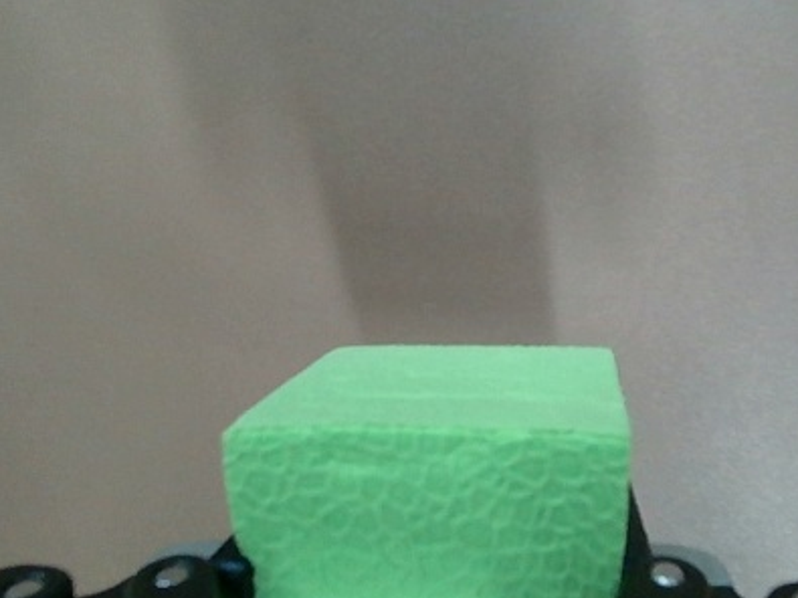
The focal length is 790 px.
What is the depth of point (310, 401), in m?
0.13
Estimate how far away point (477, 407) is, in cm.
12.4
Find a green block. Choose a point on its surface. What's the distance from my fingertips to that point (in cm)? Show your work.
Where the fingertips would meet: at (458, 529), depth: about 16.4 cm
Green block: at (427, 495), depth: about 11.5 cm
Ahead = object depth - fingertip depth = 11.5 - 16.4 = -4.9 cm
Right of the fingertips: about -0.1 cm
Down from the fingertips: about -2.3 cm
Total distance = sqrt(ahead^2 + right^2 + down^2) = sqrt((-4.9)^2 + (-0.1)^2 + (-2.3)^2) = 5.4 cm
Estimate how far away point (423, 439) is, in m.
0.12
